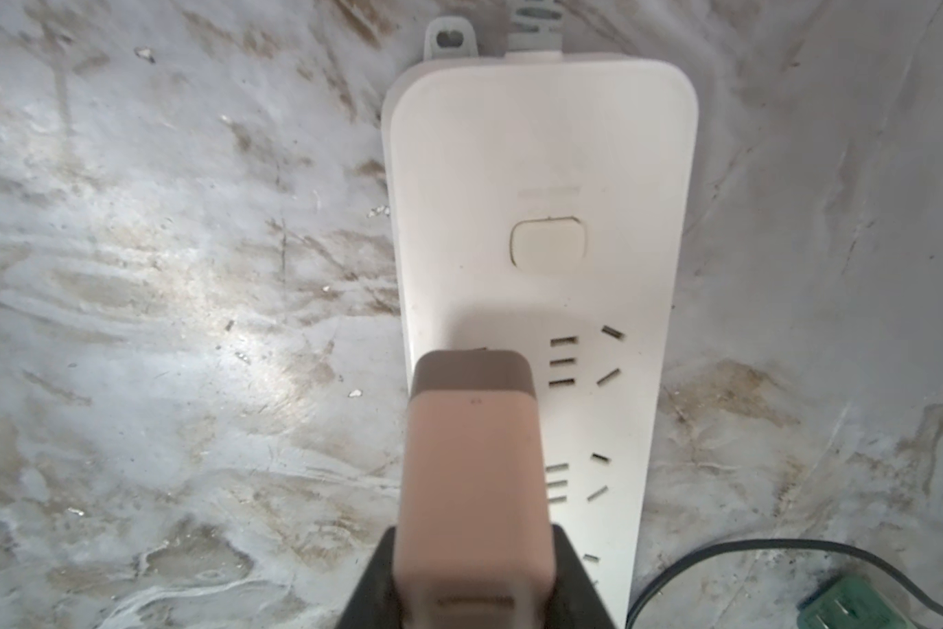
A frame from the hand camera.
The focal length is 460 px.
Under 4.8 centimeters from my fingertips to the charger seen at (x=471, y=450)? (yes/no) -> yes
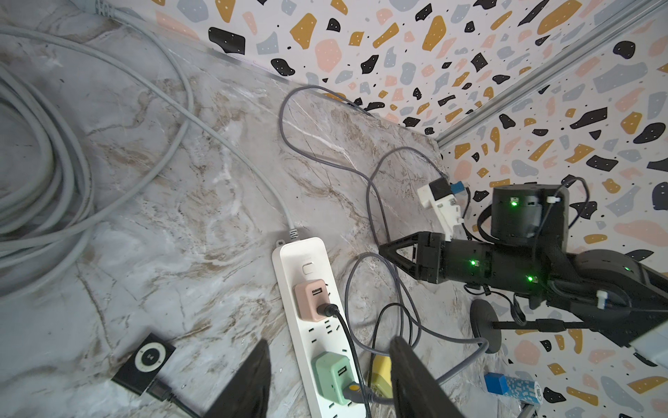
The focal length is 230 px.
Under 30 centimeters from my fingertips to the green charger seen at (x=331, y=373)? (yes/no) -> yes
